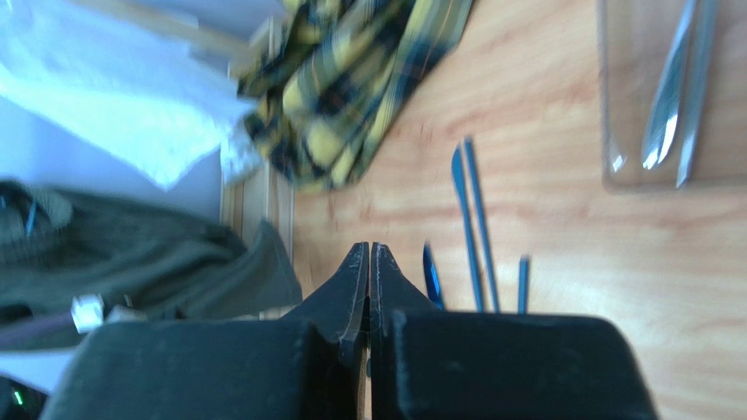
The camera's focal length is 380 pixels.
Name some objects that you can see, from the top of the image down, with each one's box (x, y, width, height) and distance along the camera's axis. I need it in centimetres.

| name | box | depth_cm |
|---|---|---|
| plaid cloth | [239, 0, 233, 191] | 47.9 |
| white plastic bag | [0, 0, 261, 190] | 48.1 |
| clear plastic tray | [598, 0, 149, 191] | 29.1 |
| silver metal utensil | [676, 0, 43, 188] | 25.6 |
| silver metal utensil | [641, 0, 55, 170] | 27.2 |
| clear plastic tray | [221, 163, 73, 98] | 66.0 |
| dark green bag | [0, 181, 302, 169] | 50.9 |
| blue chopstick | [518, 256, 11, 58] | 34.2 |

